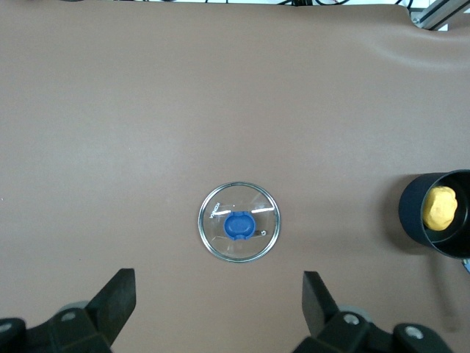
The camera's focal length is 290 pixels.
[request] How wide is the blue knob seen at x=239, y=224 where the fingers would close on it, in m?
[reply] Approximately 0.06 metres.
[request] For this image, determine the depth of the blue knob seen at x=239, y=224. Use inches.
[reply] Approximately 22 inches.
